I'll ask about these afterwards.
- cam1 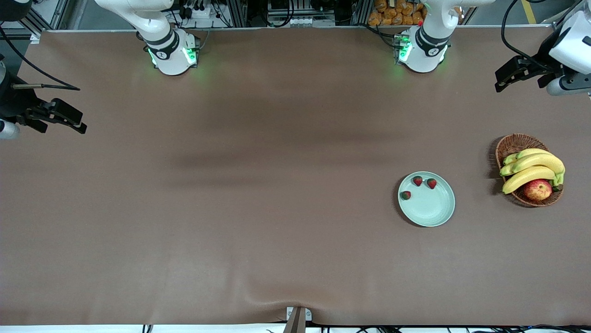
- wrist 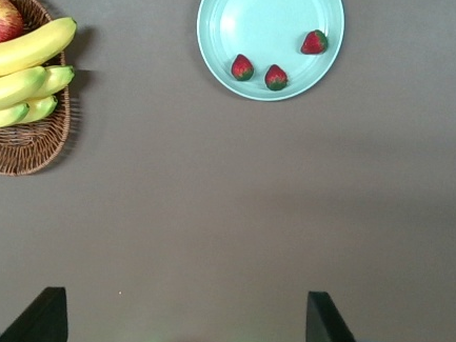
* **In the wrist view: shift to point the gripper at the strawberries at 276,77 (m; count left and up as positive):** (-0.097, 0.141)
